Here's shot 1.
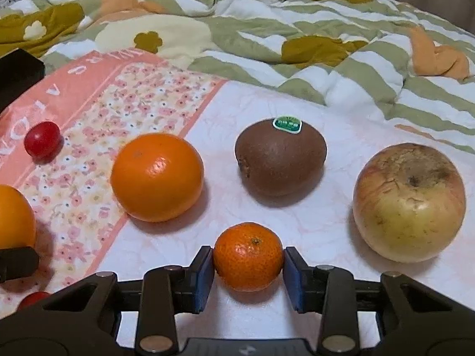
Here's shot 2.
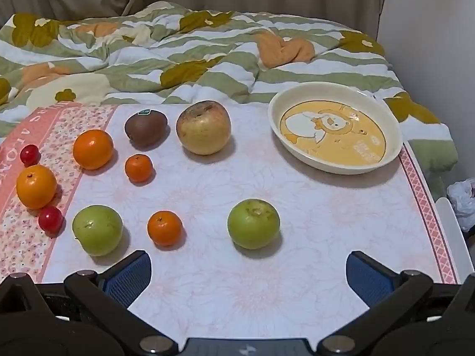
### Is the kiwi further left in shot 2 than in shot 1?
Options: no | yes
yes

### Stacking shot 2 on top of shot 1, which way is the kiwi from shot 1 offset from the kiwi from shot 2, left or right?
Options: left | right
right

